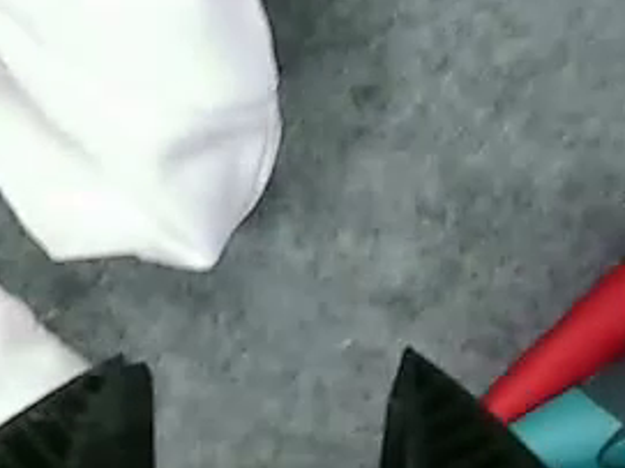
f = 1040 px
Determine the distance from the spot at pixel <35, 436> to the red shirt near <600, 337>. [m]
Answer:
Around 0.158m.
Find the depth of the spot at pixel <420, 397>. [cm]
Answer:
Estimated at 12.6cm.
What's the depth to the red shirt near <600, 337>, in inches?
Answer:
Somewhere near 9.4in.
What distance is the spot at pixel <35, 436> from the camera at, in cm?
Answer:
I'd say 11.1cm.
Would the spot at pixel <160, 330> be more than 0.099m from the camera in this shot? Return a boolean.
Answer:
True
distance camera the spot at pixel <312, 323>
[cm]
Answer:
Close to 24.1cm.
